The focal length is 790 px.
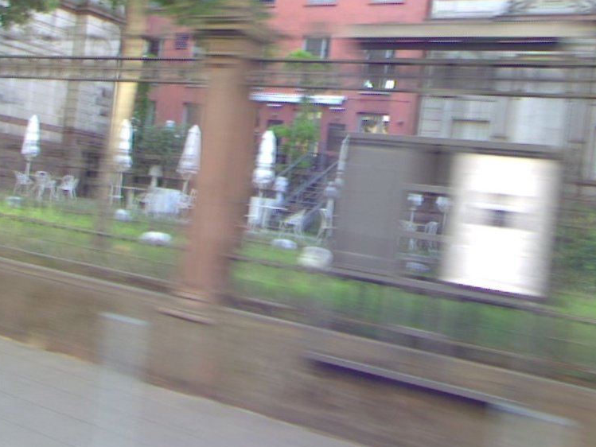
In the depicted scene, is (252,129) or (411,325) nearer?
(411,325)

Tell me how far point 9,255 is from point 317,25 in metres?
3.69

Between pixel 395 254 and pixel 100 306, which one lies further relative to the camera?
pixel 100 306

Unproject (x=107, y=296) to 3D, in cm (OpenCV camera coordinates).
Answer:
(-141, 52, 583)

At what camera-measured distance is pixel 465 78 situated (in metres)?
4.45

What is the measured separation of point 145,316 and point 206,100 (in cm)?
154

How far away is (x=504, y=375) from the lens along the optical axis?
4.24 meters

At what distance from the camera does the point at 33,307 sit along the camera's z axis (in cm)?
623

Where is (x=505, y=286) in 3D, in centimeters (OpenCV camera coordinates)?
(112, 33, 422)

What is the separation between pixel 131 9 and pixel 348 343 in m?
4.56

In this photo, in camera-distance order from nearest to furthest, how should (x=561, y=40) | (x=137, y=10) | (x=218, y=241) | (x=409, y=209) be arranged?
1. (x=561, y=40)
2. (x=409, y=209)
3. (x=218, y=241)
4. (x=137, y=10)

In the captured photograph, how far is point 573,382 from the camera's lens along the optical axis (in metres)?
4.21

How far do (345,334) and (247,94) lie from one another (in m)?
1.76

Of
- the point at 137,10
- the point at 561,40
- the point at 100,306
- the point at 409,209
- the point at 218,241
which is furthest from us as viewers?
the point at 137,10

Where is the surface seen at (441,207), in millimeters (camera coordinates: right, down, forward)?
(892, -98, 4875)

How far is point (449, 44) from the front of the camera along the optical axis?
441cm

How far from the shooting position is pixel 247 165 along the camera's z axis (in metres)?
5.57

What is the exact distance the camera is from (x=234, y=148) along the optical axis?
541 cm

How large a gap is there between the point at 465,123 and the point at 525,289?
930mm

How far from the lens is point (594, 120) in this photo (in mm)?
4156

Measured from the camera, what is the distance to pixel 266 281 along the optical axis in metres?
6.92

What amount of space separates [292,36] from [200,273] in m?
1.67

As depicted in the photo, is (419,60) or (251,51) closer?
(419,60)
